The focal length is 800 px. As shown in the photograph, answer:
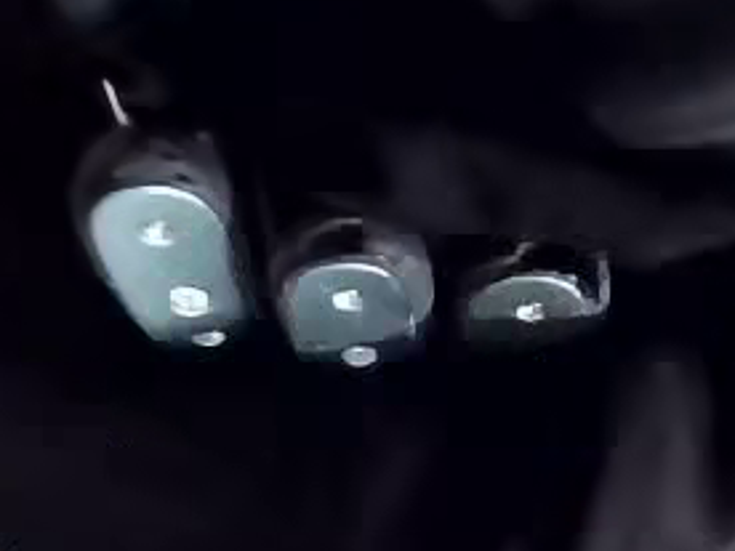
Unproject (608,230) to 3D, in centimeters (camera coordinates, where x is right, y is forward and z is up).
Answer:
(2.2, 7.3, 0.4)

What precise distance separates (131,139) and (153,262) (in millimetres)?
11

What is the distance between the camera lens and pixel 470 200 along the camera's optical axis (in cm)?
7.7

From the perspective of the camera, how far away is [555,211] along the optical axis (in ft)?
0.24

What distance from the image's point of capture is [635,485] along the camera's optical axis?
0.245ft

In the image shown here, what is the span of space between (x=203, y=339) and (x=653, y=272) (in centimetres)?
4.8

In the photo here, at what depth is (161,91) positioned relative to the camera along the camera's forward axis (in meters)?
0.09

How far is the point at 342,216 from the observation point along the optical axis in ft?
0.27

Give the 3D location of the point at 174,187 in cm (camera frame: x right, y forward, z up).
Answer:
(-1.6, 8.0, 0.7)

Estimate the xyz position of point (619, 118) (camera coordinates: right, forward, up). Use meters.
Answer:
(0.019, 0.063, 0.012)

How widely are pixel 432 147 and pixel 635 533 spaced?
4.2 centimetres

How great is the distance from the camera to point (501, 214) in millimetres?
77

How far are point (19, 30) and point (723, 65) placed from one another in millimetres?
88

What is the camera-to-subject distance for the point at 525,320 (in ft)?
0.27

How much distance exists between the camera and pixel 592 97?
64 mm

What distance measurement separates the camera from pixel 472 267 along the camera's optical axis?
0.08m
